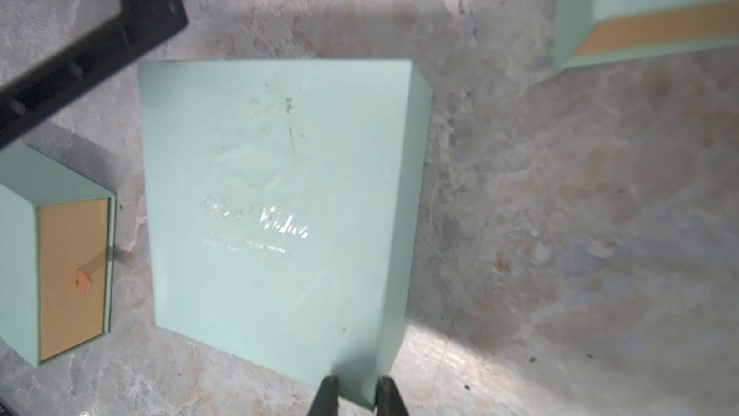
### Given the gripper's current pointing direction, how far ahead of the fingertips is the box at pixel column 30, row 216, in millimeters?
Roughly 65 mm.

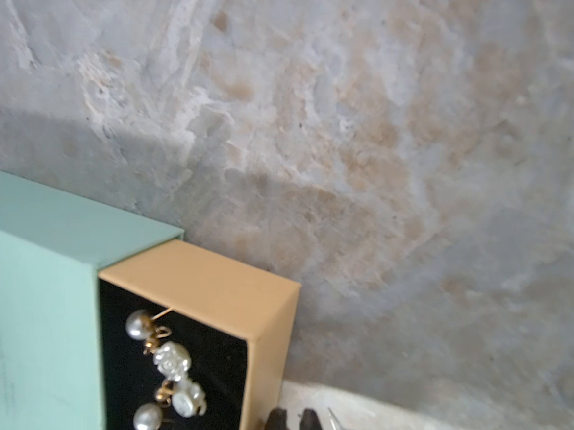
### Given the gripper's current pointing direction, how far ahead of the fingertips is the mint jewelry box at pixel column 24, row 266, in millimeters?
Roughly 14 mm.

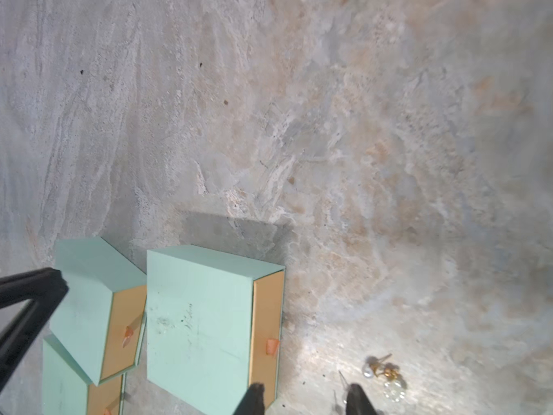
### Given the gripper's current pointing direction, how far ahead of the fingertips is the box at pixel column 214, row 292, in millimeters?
Roughly 72 mm.

